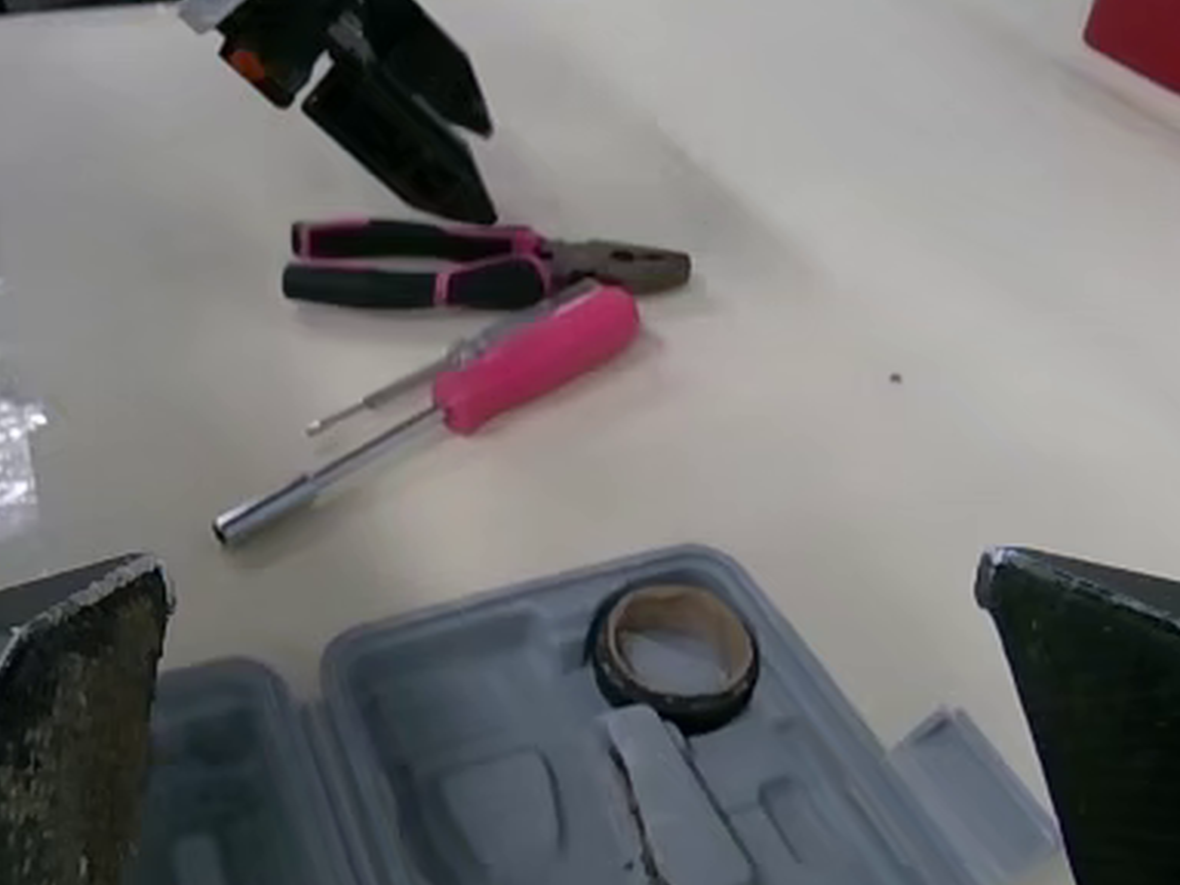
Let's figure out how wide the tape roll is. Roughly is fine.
4 cm
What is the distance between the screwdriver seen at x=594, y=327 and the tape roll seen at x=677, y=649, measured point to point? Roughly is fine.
14 cm
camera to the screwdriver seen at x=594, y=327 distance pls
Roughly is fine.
41 cm
